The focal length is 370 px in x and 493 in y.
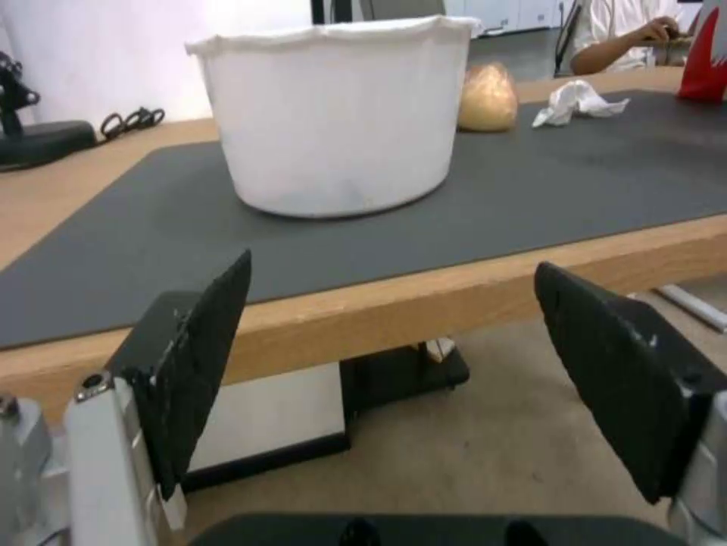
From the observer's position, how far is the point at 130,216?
29.3 centimetres

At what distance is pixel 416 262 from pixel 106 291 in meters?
0.18

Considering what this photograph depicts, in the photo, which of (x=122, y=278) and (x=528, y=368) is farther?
(x=528, y=368)

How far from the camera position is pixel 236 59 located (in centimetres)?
22.1

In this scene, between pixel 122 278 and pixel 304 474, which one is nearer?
pixel 122 278

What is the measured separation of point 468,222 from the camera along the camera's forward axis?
0.828ft

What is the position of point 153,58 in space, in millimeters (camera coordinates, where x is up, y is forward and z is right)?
(330, 762, -438)

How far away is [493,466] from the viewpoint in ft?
3.32

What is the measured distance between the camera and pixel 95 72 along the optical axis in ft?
2.47

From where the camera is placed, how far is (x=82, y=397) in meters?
0.07

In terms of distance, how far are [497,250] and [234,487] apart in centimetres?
103.8

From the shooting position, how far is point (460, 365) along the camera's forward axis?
4.123 feet

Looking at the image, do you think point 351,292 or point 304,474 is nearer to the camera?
point 351,292

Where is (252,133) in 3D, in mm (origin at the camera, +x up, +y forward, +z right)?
(68, 243, -73)

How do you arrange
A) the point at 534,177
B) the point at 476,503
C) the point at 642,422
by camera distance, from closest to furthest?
the point at 642,422
the point at 534,177
the point at 476,503

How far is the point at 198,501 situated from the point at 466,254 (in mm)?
1067

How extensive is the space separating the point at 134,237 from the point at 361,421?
981 mm

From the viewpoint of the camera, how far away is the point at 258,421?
1.03 meters

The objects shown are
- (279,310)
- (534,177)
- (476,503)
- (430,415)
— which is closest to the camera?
(279,310)

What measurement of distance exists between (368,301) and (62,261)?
0.21m

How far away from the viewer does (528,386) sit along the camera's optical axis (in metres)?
1.23

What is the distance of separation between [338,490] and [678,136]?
91.1 centimetres

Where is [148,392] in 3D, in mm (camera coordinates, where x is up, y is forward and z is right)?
(-19, 76, -45)
